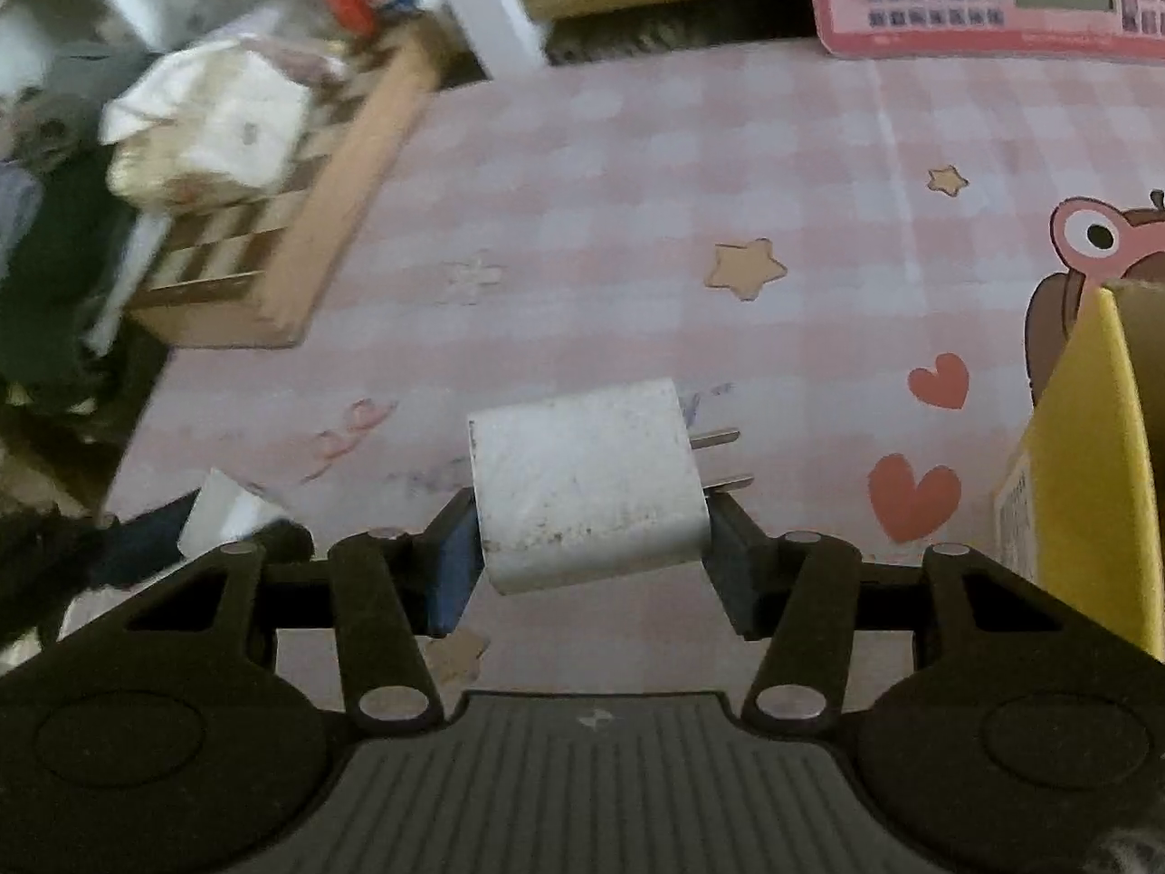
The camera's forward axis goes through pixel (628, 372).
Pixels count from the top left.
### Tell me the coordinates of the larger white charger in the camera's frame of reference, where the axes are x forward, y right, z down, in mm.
[131, -1, 28]

